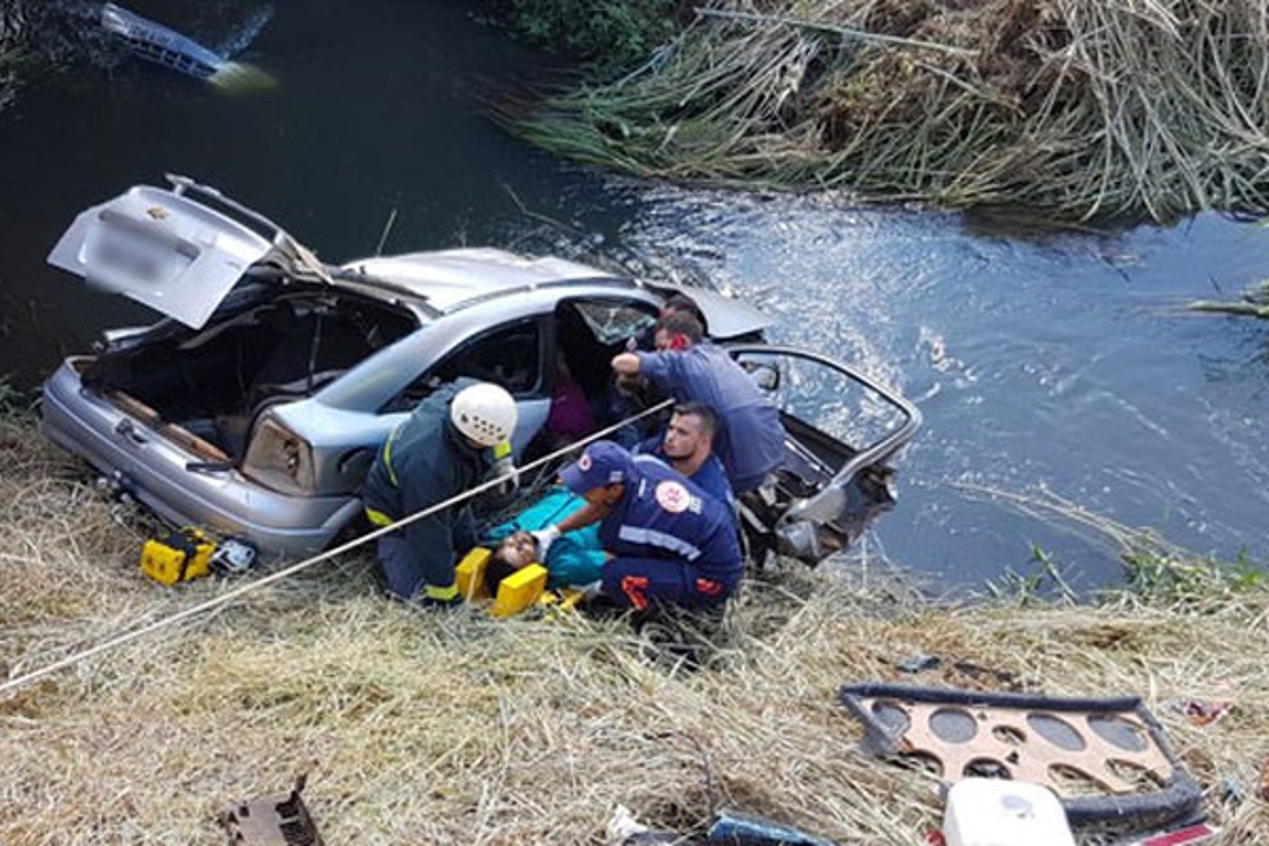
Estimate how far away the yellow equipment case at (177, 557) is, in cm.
625.4
